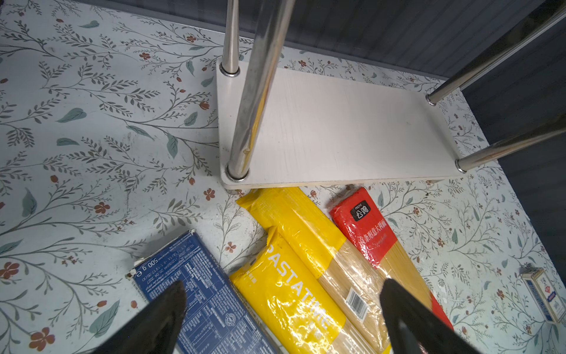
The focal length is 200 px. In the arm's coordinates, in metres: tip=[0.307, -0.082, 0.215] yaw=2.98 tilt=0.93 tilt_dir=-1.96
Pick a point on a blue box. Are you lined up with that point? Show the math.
Blue box: at (219, 329)
Where the gripper would land if it went straight down: (238, 281)
Gap right in the image ≈ -0.019 m
Gap up in the image ≈ -0.045 m
Image right, in the arm's axes = (cos(yaw), sin(yaw)) = (cos(2.98), sin(2.98)) = (-0.987, 0.161)
Image up, in the arm's axes = (-sin(yaw), cos(yaw)) = (-0.161, -0.987)
Move = gap right × image right + gap up × image up = -0.019 × (-0.987, 0.161) + (-0.045) × (-0.161, -0.987) = (0.026, 0.041) m
New position = tip + move = (0.307, -0.082) + (0.026, 0.041) = (0.333, -0.041) m
Distance to move = √(0.026² + 0.041²) = 0.049 m
Lined up (within 0.02 m)? 0.049 ≥ 0.02, so no
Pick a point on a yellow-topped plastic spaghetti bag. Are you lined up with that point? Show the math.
Yellow-topped plastic spaghetti bag: at (276, 283)
Where the gripper would land if it went straight down: (238, 281)
Gap right in the image ≈ 0.048 m
Gap up in the image ≈ -0.002 m
Image right, in the arm's axes = (cos(yaw), sin(yaw)) = (cos(2.98), sin(2.98)) = (-0.987, 0.161)
Image up, in the arm's axes = (-sin(yaw), cos(yaw)) = (-0.161, -0.987)
Move = gap right × image right + gap up × image up = 0.048 × (-0.987, 0.161) + (-0.002) × (-0.161, -0.987) = (-0.047, 0.010) m
New position = tip + move = (0.307, -0.082) + (-0.047, 0.010) = (0.260, -0.072) m
Distance to move = √((-0.047)² + 0.010²) = 0.048 m
Lined up (within 0.02 m)? 0.048 ≥ 0.02, so no
